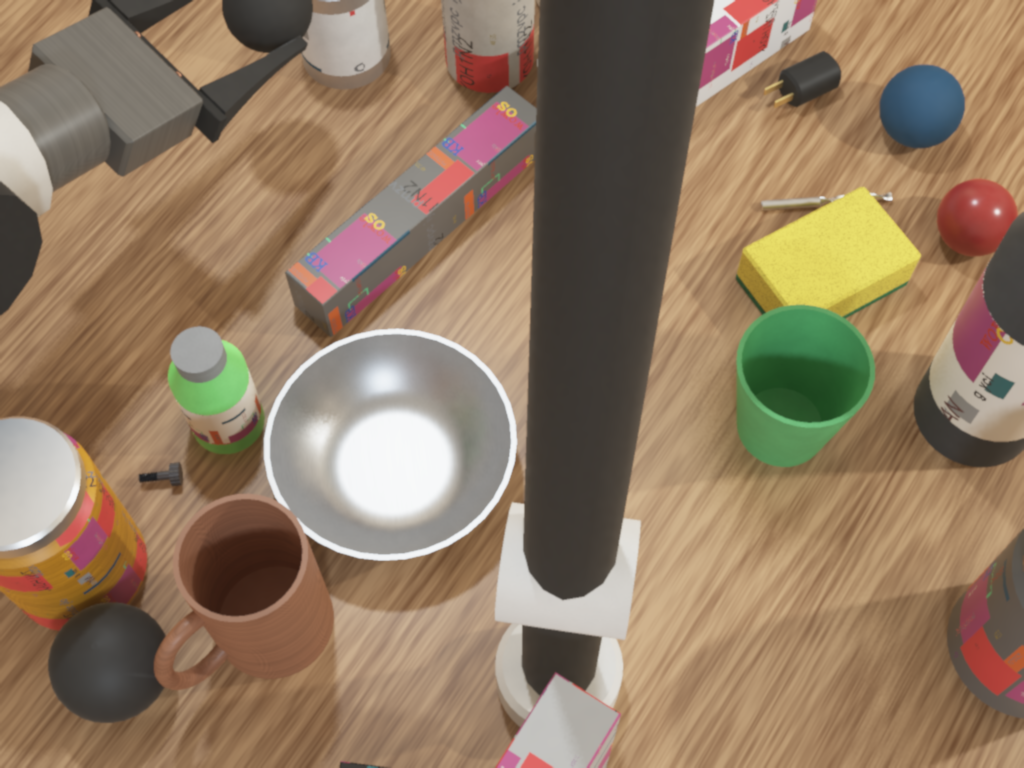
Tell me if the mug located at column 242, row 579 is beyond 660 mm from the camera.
Yes.
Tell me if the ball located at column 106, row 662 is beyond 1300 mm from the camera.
No.
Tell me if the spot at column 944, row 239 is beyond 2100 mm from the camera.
No.
